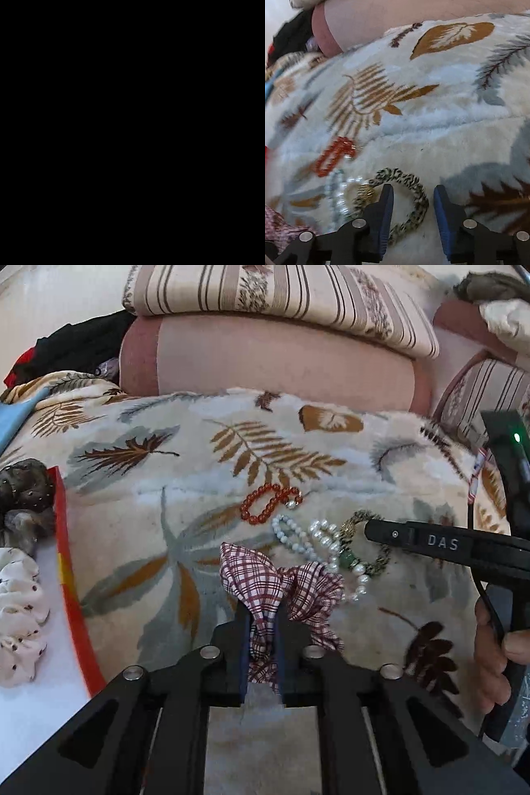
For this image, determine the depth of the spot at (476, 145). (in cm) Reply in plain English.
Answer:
The spot at (476, 145) sits 13.2cm from the camera.
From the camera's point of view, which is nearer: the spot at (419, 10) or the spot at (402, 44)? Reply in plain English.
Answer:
Looking at the spot at (419, 10) and the spot at (402, 44), the camera sits closer to the spot at (402, 44).
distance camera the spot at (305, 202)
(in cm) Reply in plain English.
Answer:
The distance between the lens and the spot at (305, 202) is 16.8cm.
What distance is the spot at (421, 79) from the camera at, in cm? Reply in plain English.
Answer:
The distance between the lens and the spot at (421, 79) is 20.3cm.
